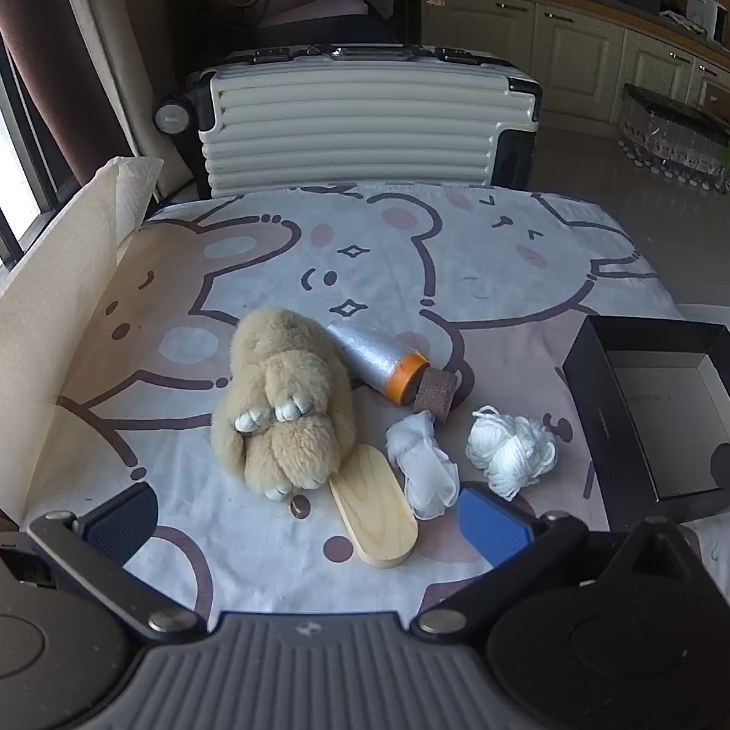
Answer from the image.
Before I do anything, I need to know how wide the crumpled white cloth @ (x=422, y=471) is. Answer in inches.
1.3 in

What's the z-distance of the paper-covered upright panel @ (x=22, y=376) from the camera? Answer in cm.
34.5 cm

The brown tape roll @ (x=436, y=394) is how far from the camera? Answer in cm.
34.0 cm

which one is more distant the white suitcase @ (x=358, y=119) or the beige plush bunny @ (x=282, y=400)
The white suitcase

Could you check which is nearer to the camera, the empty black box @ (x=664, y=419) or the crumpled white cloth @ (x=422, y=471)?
The crumpled white cloth

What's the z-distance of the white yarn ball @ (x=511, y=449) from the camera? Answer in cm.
30.2 cm

